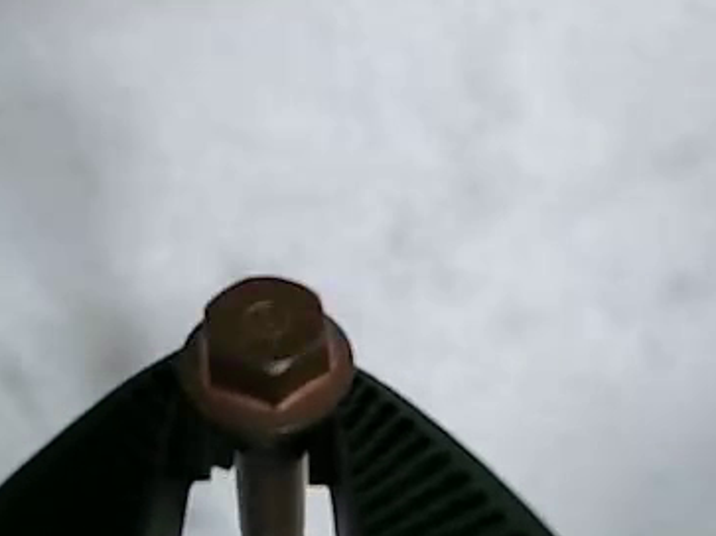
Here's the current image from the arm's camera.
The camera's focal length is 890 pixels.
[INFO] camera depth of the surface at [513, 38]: 16 centimeters
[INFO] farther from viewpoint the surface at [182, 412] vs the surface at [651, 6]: the surface at [651, 6]
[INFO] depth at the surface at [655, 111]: 17 centimeters
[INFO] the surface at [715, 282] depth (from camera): 18 centimeters
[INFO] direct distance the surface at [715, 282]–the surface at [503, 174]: 5 centimeters
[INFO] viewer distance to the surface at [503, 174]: 17 centimeters
